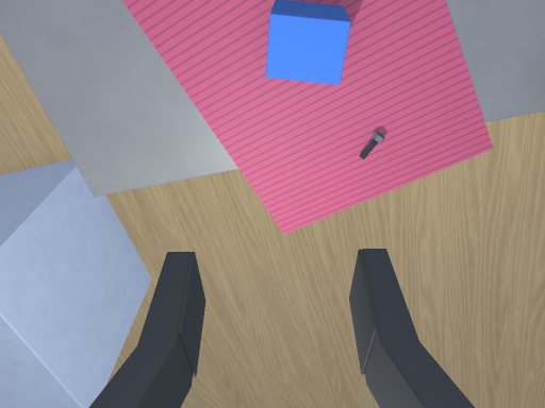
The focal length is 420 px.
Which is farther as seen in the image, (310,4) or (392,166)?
(392,166)

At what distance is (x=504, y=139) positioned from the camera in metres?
1.38

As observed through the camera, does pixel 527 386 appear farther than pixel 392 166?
Yes

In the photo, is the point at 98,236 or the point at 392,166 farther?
the point at 98,236

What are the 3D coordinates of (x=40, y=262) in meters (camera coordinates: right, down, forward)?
(-0.680, 0.174, 1.225)

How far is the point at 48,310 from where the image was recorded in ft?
4.01

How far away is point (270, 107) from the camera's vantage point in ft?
1.53

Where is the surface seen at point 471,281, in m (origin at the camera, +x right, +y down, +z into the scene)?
(0.825, 0.321, 1.733)

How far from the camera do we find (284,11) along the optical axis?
0.35m

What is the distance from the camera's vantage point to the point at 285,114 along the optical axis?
469 millimetres

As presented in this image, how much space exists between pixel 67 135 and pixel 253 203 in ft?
3.61

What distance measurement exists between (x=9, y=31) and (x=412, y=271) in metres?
1.61

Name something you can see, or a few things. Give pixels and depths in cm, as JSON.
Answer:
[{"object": "bolt", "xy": [372, 145], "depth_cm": 47.3}, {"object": "block", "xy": [307, 41], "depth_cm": 35.0}]

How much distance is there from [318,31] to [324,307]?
1.66 m

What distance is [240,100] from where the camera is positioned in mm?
463

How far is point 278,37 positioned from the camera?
34.9 cm

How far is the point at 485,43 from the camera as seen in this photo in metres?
0.41

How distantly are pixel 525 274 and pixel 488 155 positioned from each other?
0.61 m
